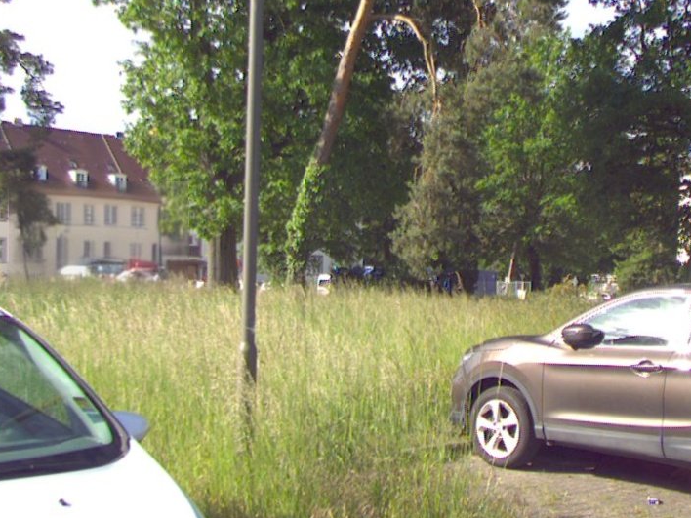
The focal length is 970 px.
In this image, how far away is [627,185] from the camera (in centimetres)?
3757

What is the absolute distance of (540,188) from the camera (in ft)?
207

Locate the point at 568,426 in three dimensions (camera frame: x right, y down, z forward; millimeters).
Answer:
(1788, 1290, 7661)

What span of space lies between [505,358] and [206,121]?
25.2 metres

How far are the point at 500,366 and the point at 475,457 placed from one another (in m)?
0.83

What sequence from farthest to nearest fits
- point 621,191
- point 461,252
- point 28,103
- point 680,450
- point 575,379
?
1. point 461,252
2. point 28,103
3. point 621,191
4. point 575,379
5. point 680,450

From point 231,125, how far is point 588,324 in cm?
2515

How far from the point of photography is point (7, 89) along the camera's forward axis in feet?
152

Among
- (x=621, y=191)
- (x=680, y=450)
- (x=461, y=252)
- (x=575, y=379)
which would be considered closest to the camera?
(x=680, y=450)

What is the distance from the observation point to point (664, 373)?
701 cm

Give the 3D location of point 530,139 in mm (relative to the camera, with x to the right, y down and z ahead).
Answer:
(10894, -6742, 56898)

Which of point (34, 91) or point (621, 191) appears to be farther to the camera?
point (34, 91)

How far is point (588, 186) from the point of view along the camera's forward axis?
137 feet

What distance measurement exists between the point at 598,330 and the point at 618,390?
49 centimetres

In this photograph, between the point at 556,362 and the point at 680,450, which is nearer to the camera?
the point at 680,450

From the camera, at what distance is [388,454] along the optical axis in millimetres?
8067

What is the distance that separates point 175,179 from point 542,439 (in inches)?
1062

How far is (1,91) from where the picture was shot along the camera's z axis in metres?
46.3

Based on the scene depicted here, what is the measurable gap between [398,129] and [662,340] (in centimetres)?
2365

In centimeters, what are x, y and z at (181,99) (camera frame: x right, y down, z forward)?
(-573, -540, 3446)

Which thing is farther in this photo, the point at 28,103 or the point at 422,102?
the point at 28,103

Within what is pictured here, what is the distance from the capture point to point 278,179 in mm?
32434

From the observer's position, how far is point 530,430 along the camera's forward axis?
314 inches
